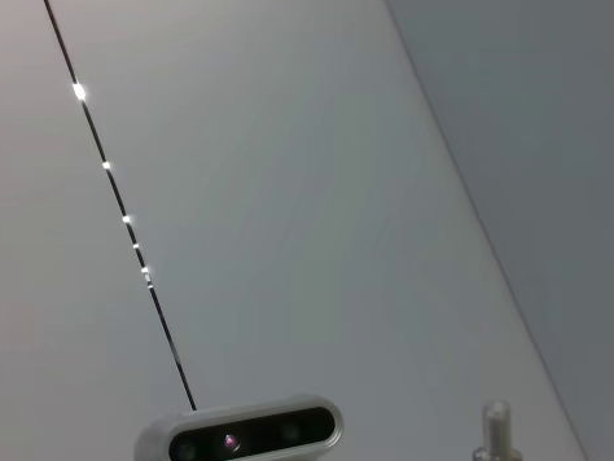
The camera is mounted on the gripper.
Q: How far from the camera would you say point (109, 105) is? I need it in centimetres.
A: 85.6 centimeters
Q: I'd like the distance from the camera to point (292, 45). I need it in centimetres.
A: 92.3 centimeters
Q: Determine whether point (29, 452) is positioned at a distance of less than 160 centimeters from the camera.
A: Yes
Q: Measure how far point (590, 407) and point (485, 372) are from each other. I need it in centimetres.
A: 11.3 centimeters
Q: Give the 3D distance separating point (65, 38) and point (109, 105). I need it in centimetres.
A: 8.7 centimeters
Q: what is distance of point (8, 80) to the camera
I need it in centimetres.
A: 83.3 centimeters
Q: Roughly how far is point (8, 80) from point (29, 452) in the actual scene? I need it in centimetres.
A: 37.8 centimeters
